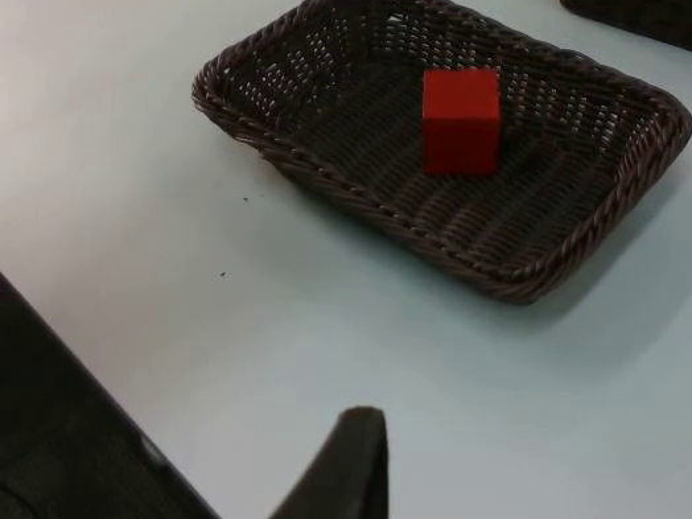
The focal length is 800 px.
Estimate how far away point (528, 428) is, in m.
0.427
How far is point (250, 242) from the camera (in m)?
0.523
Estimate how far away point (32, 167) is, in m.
0.580
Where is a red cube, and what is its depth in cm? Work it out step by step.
Pixel: (462, 123)
Endpoints: (461, 70), (461, 173)
Apparent size = 173 - 70 = 103 px
Actual size ~ 6.7 cm
Distance from the camera = focal length * actual size / apparent size = 800 * 6.7 / 103 = 52.0 cm
